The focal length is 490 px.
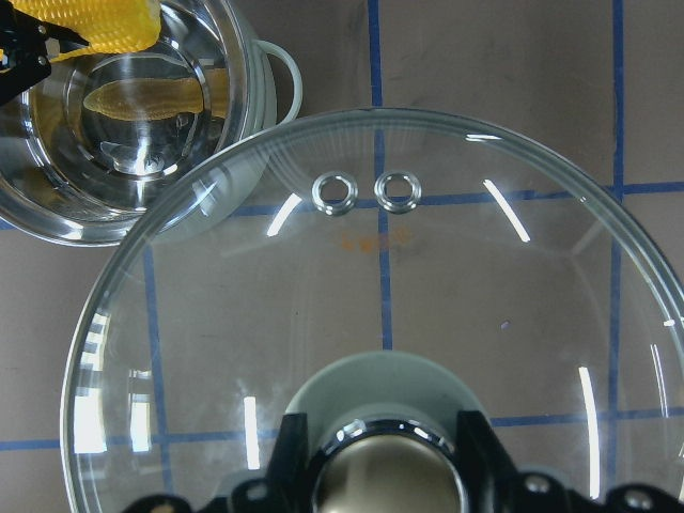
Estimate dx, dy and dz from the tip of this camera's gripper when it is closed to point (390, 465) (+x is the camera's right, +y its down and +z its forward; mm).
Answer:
(0, -4, -29)

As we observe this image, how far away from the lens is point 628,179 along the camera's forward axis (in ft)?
1.602

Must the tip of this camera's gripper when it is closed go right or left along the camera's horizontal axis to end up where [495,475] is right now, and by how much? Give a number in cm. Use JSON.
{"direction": "right", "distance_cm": 2.4}

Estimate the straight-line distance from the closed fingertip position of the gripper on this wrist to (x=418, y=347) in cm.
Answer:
34.7

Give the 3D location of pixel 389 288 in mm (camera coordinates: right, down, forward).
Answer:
(41, 35, 498)

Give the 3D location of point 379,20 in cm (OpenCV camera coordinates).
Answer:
(3.0, -22.2, 47.1)

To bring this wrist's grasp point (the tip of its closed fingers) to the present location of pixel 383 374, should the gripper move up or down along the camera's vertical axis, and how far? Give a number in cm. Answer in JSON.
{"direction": "up", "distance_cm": 2.1}

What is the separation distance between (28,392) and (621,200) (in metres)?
0.645

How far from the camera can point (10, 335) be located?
1.680 feet

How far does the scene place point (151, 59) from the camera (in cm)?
44.1

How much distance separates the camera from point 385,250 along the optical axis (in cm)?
50.1

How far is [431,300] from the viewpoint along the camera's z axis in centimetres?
50.0

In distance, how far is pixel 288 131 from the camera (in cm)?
21.8

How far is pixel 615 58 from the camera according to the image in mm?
474

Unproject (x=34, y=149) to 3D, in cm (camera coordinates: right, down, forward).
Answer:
(-26.8, -8.9, 41.9)

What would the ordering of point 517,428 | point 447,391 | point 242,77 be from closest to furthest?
point 447,391 < point 242,77 < point 517,428

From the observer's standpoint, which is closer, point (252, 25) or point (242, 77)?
point (242, 77)

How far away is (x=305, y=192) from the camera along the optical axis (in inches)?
9.51

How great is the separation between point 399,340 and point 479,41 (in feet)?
0.989

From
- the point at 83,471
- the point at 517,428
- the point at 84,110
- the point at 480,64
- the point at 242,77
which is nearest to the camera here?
the point at 83,471

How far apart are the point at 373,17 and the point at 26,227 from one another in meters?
0.350

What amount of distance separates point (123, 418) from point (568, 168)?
224mm

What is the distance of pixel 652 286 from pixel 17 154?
0.457 metres

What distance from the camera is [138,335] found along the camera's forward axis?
0.228 meters

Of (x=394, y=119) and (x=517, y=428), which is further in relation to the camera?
(x=517, y=428)

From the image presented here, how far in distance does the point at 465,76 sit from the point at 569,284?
0.726ft

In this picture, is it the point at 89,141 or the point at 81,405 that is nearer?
the point at 81,405
